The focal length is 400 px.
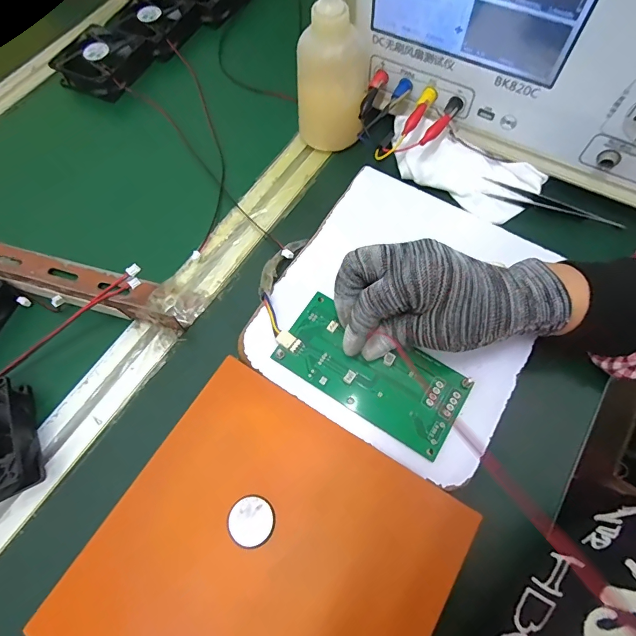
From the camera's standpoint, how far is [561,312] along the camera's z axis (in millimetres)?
255

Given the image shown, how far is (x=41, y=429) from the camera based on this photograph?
0.991ft

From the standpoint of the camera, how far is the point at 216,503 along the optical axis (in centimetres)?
25.7

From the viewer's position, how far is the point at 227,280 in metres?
0.350

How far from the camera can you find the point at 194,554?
246 millimetres

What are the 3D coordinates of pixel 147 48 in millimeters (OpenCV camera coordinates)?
(-199, -315, 467)

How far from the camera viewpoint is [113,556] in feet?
0.806

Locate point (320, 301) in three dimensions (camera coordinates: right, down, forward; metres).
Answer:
(0.002, -0.013, 0.318)

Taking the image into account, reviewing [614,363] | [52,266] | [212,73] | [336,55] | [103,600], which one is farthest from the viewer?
[212,73]

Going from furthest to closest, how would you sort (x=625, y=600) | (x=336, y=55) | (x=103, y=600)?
1. (x=336, y=55)
2. (x=103, y=600)
3. (x=625, y=600)

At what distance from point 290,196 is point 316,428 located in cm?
22.1

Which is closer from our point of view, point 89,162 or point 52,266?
point 52,266

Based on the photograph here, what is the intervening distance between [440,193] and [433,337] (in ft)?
0.553

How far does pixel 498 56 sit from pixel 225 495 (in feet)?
1.252

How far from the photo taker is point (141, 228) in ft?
1.737

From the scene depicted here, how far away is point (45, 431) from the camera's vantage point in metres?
0.302

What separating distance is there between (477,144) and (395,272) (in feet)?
0.667

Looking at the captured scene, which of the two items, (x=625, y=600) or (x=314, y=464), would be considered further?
(x=314, y=464)

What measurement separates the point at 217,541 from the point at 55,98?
1.710 ft

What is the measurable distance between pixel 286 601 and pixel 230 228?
0.290 meters

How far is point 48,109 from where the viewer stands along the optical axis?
0.469m

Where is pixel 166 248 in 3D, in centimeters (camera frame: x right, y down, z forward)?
(-20.7, -9.5, 54.9)

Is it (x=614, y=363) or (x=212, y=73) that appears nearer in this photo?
(x=614, y=363)
